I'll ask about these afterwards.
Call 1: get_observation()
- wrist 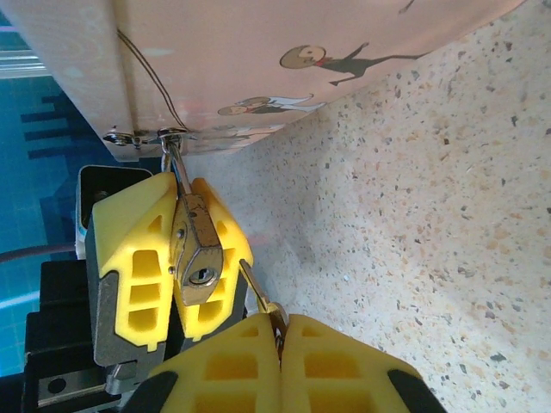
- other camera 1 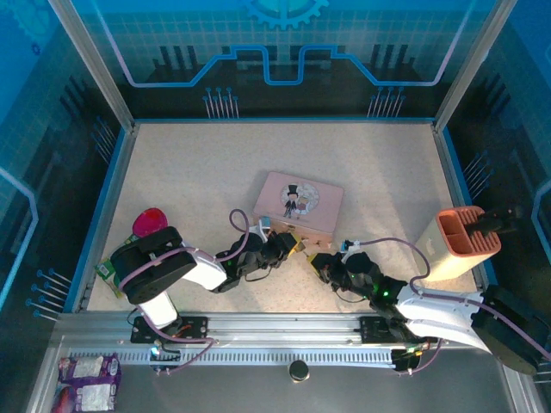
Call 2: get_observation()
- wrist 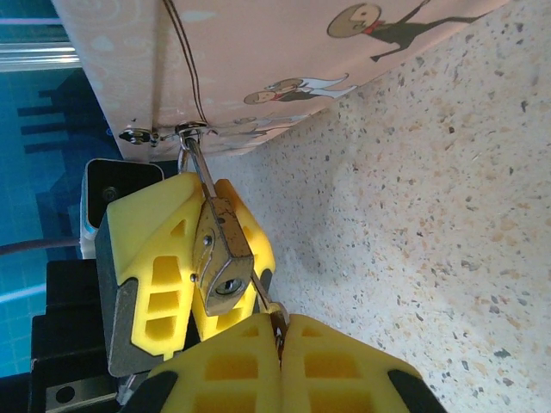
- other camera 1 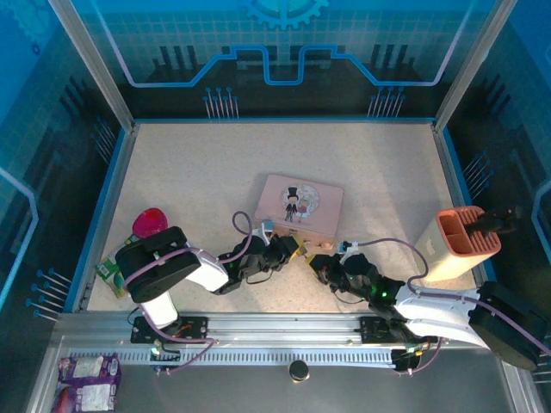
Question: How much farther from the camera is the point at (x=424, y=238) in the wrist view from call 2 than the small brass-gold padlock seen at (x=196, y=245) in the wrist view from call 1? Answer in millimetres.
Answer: 24

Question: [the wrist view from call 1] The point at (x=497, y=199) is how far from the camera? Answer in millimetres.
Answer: 97

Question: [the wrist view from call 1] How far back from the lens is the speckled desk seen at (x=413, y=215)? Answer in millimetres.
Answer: 129

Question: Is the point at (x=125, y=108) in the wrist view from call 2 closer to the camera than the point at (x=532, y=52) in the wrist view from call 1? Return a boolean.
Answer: False

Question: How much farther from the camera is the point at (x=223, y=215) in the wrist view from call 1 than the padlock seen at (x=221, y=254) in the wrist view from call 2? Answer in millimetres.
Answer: 27

